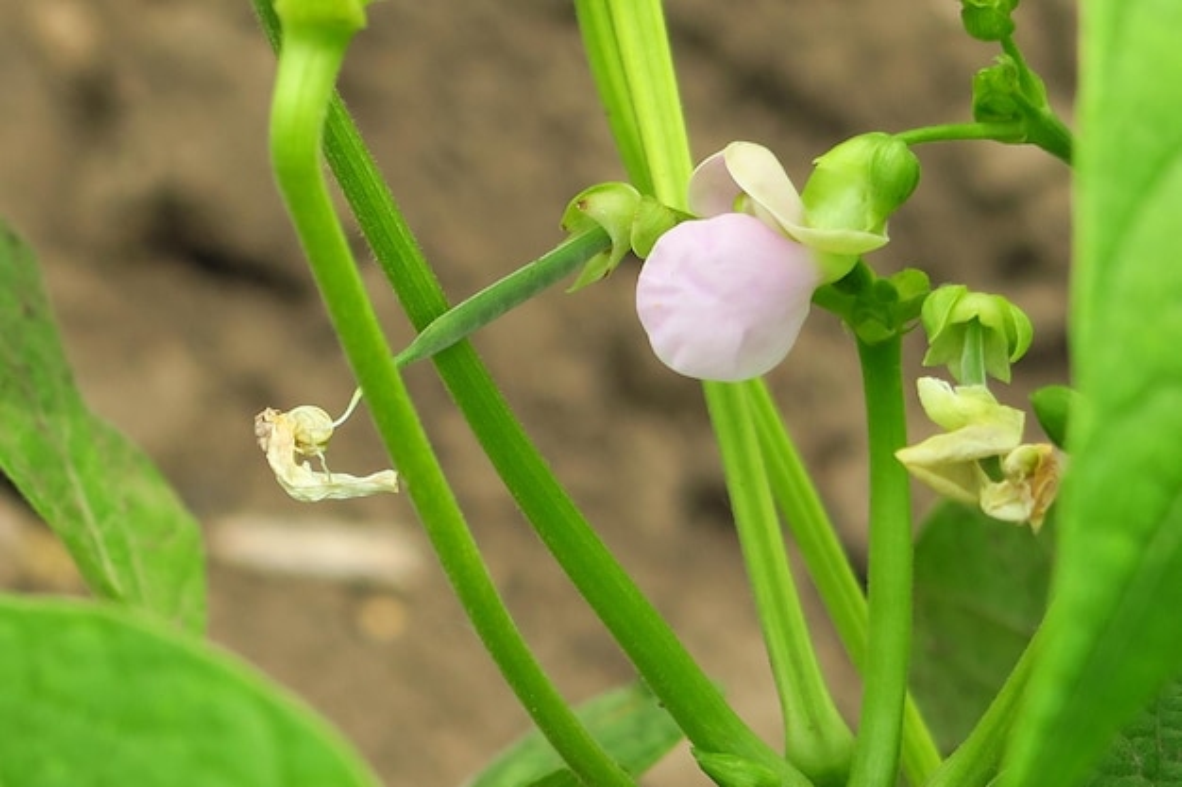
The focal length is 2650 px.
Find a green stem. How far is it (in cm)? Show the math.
Position in the image: (778, 595)
Edge pixels: (718, 384), (827, 780)
Apparent span = √((827 − 718)² + (780 − 384)²) = 411 px
Physical span ≈ 3.2 cm
Distance from the camera = focal length × physical span / apparent span = 2650 × 3.2 / 411 = 20.6 cm
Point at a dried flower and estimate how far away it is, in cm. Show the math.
Position in the image: (979, 448)
Edge pixels: (918, 387), (1048, 506)
Apparent span = √((1048 − 918)² + (506 − 387)²) = 176 px
Physical span ≈ 1.2 cm
Distance from the camera = focal length × physical span / apparent span = 2650 × 1.2 / 176 = 18.1 cm
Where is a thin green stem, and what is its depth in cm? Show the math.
Position in the image: (829, 565)
Edge pixels: (750, 391), (928, 776)
Apparent span = √((928 − 750)² + (776 − 391)²) = 424 px
Physical span ≈ 3.6 cm
Distance from the camera = focal length × physical span / apparent span = 2650 × 3.6 / 424 = 22.5 cm
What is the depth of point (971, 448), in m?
0.186
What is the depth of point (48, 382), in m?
0.235
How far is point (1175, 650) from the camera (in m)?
0.145
